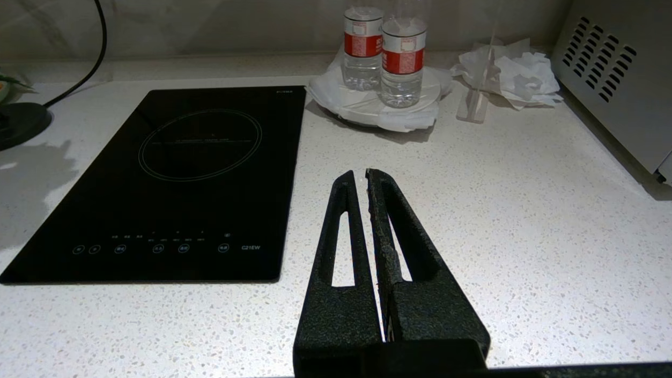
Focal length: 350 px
- Between point (630, 131) and point (97, 32), which is nearer the lens?
- Point (630, 131)
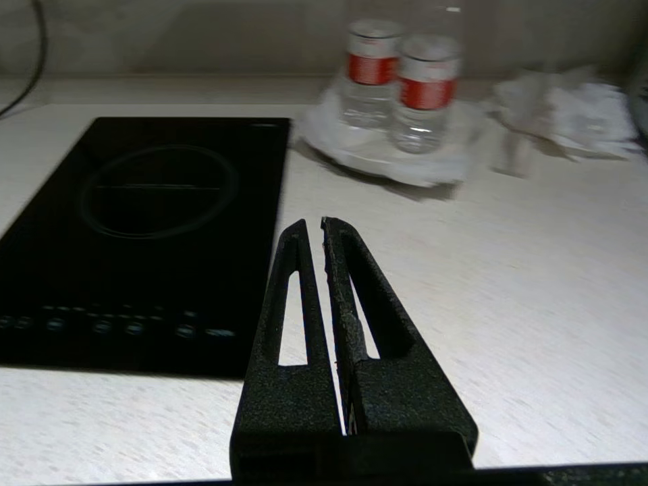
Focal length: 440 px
- Between point (526, 428) and point (534, 79), which is nearer the lens?
- Point (526, 428)
